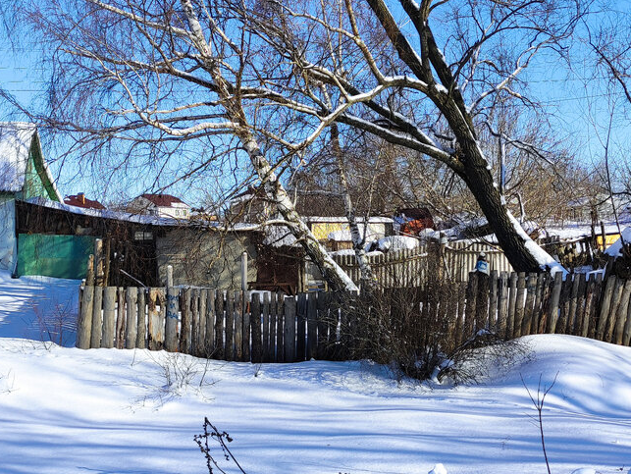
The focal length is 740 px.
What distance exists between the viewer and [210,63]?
9829 mm

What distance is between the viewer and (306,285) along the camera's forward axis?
61.2 ft

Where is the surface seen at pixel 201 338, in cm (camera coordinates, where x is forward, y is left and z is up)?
(1060, 159, -142)

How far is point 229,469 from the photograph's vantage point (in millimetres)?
5663

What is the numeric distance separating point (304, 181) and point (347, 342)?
2934 mm

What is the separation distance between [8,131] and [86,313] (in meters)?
3.52

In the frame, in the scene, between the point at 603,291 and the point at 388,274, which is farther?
the point at 388,274

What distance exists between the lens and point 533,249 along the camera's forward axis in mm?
12294

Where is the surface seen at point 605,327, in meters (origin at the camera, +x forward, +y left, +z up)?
(10.53, -4.19, -1.30)

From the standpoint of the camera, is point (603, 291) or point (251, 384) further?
point (603, 291)

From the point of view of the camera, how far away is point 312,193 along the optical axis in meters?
13.0

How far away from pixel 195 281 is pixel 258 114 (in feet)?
32.3

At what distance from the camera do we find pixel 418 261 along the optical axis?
977 centimetres

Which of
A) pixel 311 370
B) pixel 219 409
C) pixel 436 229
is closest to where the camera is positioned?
pixel 219 409

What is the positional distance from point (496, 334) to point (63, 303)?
36.7 feet

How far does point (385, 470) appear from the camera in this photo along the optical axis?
5.40 m

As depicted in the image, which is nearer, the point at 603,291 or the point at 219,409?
the point at 219,409

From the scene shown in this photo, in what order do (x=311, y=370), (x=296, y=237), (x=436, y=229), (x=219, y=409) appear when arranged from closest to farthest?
(x=219, y=409), (x=311, y=370), (x=296, y=237), (x=436, y=229)

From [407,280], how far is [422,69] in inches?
143

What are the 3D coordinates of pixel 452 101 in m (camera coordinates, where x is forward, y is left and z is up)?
(11.55, -2.16, 2.12)

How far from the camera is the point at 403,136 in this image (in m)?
11.3

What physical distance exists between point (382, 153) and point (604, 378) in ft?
21.8

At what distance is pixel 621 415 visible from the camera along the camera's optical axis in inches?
285
